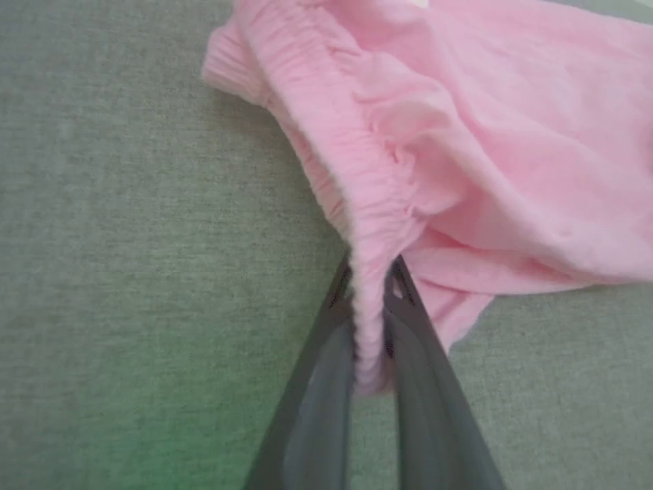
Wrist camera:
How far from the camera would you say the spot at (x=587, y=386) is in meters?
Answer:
0.115 meters, roughly.
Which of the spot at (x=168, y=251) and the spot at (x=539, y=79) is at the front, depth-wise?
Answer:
The spot at (x=168, y=251) sits closer.
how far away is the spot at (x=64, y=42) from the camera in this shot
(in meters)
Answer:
0.115 meters or so.
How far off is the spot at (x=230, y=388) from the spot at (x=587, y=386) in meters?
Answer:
Roughly 0.125 meters in a straight line.
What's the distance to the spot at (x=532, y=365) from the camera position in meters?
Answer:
About 0.112 meters from the camera.
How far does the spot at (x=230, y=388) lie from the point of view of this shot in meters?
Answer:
It's 0.093 meters away.
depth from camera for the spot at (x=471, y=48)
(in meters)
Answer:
The depth is 0.152 meters.
